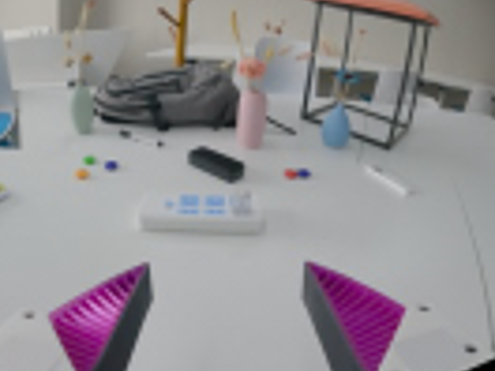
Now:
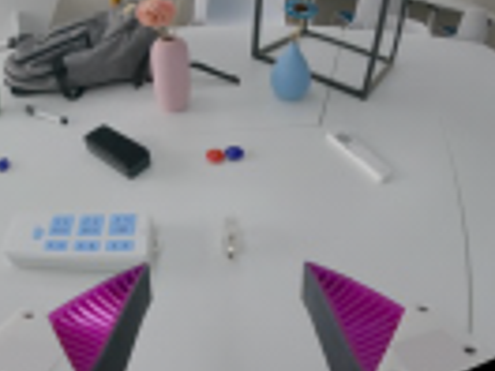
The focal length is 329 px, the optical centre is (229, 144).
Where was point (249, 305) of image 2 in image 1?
[332, 254]
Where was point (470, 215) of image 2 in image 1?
[473, 218]
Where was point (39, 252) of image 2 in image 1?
[173, 215]
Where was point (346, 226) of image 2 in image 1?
[387, 218]
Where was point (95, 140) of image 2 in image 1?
[198, 155]
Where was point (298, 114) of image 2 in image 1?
[342, 156]
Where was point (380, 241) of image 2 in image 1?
[411, 227]
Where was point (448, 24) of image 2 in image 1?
[456, 103]
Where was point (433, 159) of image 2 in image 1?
[443, 186]
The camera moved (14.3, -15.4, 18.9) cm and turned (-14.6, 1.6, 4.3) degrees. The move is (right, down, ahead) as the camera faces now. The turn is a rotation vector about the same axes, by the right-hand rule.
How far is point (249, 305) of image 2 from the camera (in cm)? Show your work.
Match in image 1: (332, 254)
Lens distortion: too large to triangulate
Estimated depth ~ 35.6 cm
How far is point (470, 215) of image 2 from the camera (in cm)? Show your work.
Match in image 1: (473, 218)
Lens distortion: too large to triangulate
Estimated depth ~ 45.5 cm
